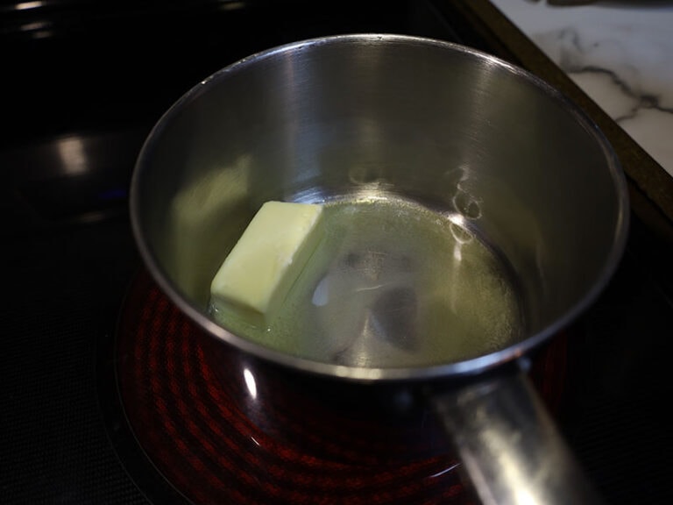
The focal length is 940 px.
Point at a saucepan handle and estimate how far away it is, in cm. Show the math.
Position in the image: (512, 443)
Endpoints: (435, 388), (599, 502)
Size in the image = sqrt((599 - 435)**2 + (502 - 388)**2) = 200 px
Physical size ~ 5.6 cm
Depth = focal length * physical size / size in the image = 940 * 5.6 / 200 = 26.3 cm
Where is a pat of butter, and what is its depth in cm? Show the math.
Position in the image: (267, 259)
Endpoints: (225, 309), (308, 203)
Size in the image = sqrt((308 - 225)**2 + (309 - 203)**2) = 135 px
Physical size ~ 5.1 cm
Depth = focal length * physical size / size in the image = 940 * 5.1 / 135 = 35.5 cm
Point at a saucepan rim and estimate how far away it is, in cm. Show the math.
Position in the image: (410, 370)
Endpoints: (133, 219), (624, 237)
Size in the image = sqrt((624 - 133)**2 + (237 - 219)**2) = 491 px
Physical size ~ 14.2 cm
Depth = focal length * physical size / size in the image = 940 * 14.2 / 491 = 27.2 cm
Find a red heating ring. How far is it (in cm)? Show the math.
Position in the image: (249, 451)
Endpoints: (119, 384), (459, 472)
Size in the image = sqrt((459 - 119)**2 + (472 - 384)**2) = 351 px
Physical size ~ 12.0 cm
Depth = focal length * physical size / size in the image = 940 * 12.0 / 351 = 32.1 cm
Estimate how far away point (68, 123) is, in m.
0.42
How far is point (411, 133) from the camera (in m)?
0.40
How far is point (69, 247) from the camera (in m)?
0.38
